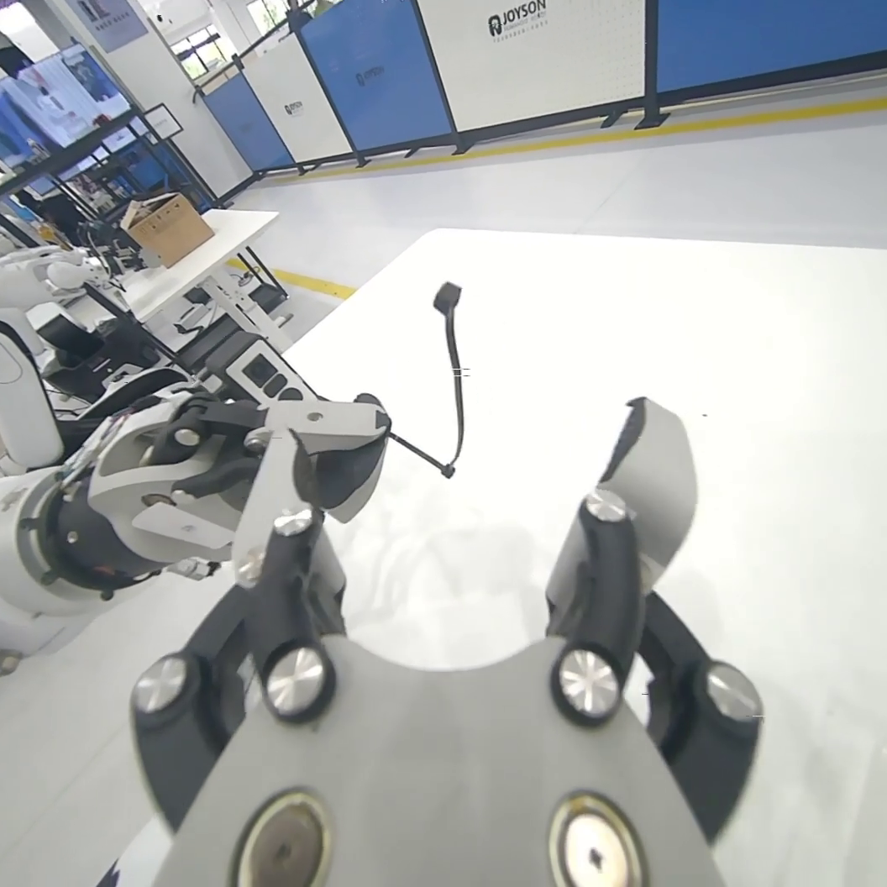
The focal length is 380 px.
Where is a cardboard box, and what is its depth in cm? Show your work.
Location: (168, 226)
Opposite edges: (140, 244), (191, 204)
Apparent span = √((191 − 140)² + (244 − 204)²) = 65 px
Real span ≈ 22.4 cm
Depth = focal length × real span ÷ apparent span = 380 × 22.4 ÷ 65 = 131.0 cm
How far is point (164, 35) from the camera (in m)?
3.39
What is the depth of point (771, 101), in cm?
170.0
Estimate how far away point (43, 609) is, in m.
0.18
